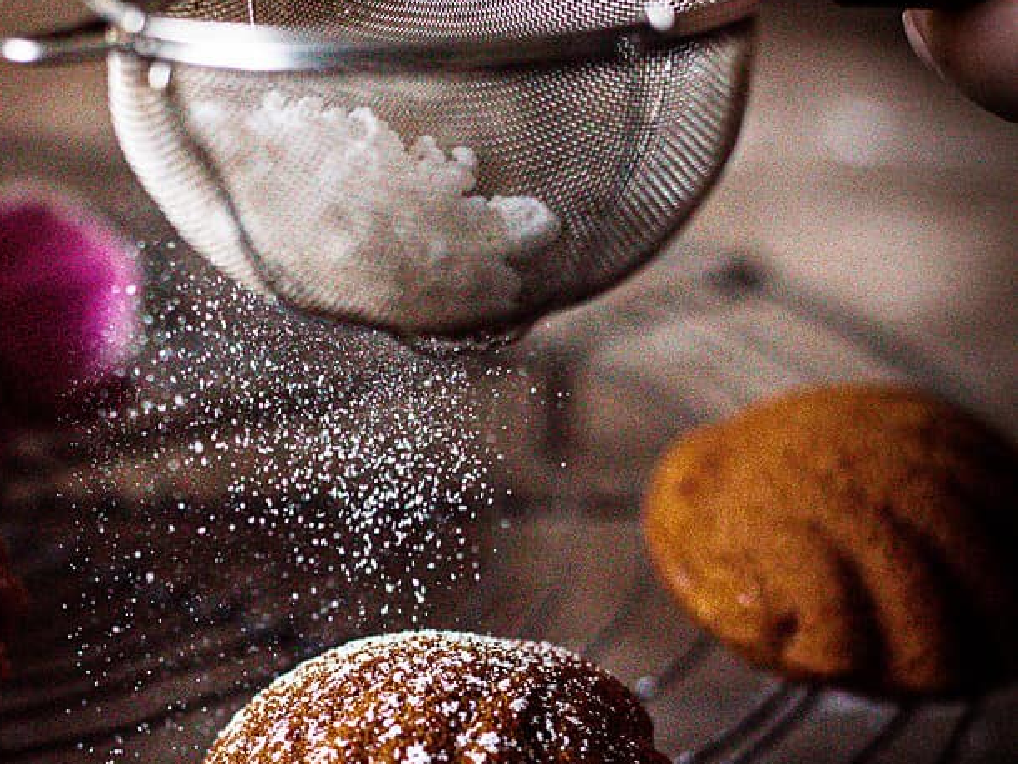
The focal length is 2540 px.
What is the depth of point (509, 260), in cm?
30.4
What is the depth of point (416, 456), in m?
0.318
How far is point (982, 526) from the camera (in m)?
0.364
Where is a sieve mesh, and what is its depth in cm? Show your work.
Location: (438, 140)
Opposite edges: (137, 165), (739, 114)
Size in the image = √((739 - 137)² + (165 - 114)²) = 604 px
Physical size ≈ 7.3 cm
Depth = focal length × physical size / size in the image = 2540 × 7.3 / 604 = 30.7 cm
